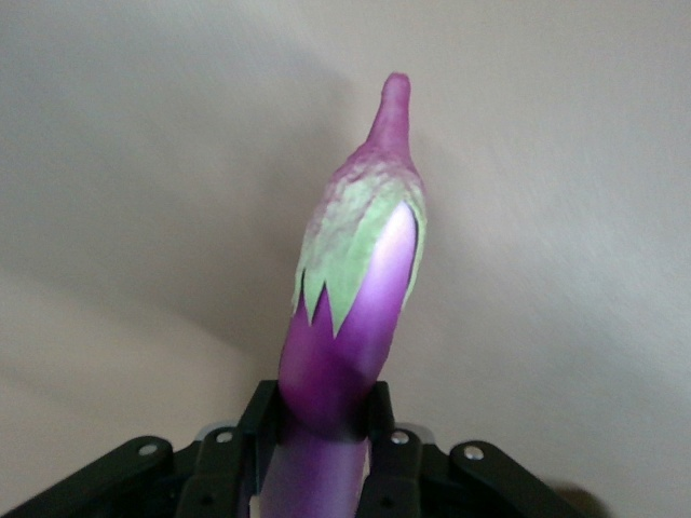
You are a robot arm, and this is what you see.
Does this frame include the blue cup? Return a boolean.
false
distance from camera to the point at (141,51) (centimetres)?
17.3 centimeters
Tell me if the point at (380,412) is farther away than the point at (170,222). Return a boolean.
false
Find the eggplant. Give the pixel, then the depth in centimetres.
(356,292), 11.4 centimeters
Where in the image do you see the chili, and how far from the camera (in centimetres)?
can't see any chili
